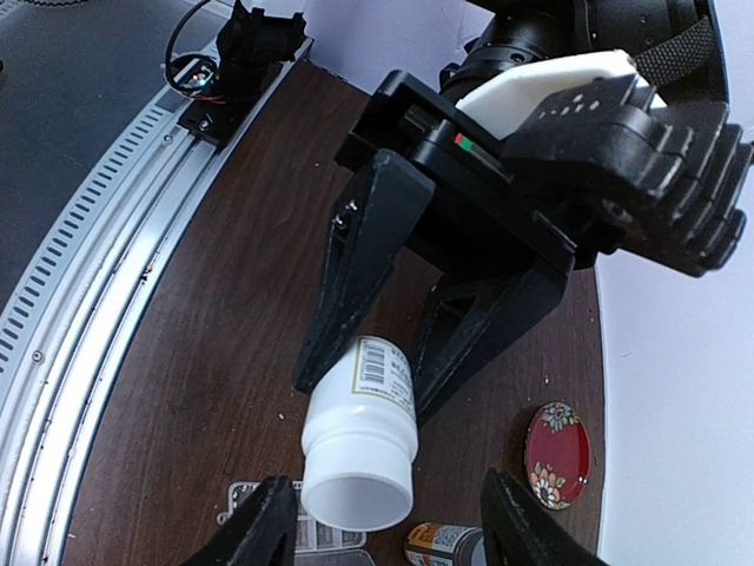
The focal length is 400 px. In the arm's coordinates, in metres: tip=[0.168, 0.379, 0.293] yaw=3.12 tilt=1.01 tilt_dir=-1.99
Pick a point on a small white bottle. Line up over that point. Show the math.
Small white bottle: pixel (359, 441)
Going straight down, the gripper lands at: (389, 494)
Gap right in the image ≈ -0.008 m
Gap up in the image ≈ 0.014 m
Image right, in the arm's axes = (cos(yaw), sin(yaw)) = (cos(3.12), sin(3.12)) = (-1.000, 0.022)
Image up, in the arm's axes = (-sin(yaw), cos(yaw)) = (-0.022, -1.000)
Move = gap right × image right + gap up × image up = -0.008 × (-1.000, 0.022) + 0.014 × (-0.022, -1.000) = (0.008, -0.014) m
New position = tip + move = (0.168, 0.379) + (0.008, -0.014) = (0.176, 0.365) m
Length of the move = √(0.008² + (-0.014)²) = 0.016 m
Lined up before moving (within 0.02 m)? 0.016 < 0.02, so yes
